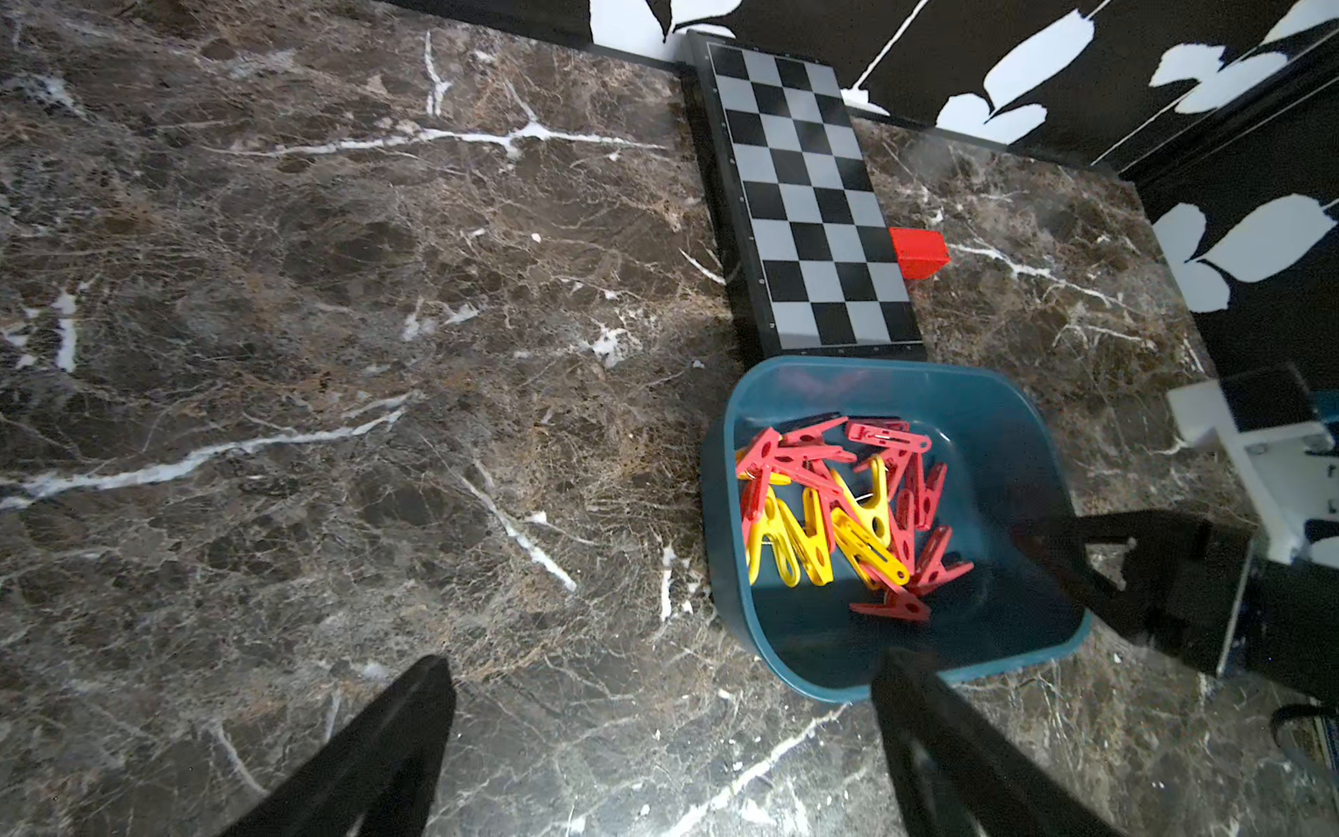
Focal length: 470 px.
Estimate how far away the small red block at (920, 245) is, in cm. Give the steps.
Physical size ~ 4.1 cm
Edge pixels: (915, 228), (929, 277)
Size in the image = sqrt((929 - 915)**2 + (277 - 228)**2) = 51 px
Distance from the camera = focal length * physical size / size in the image = 470 * 4.1 / 51 = 37.8 cm
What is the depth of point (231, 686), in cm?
20.5
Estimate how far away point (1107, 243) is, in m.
0.544
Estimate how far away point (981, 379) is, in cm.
32.2
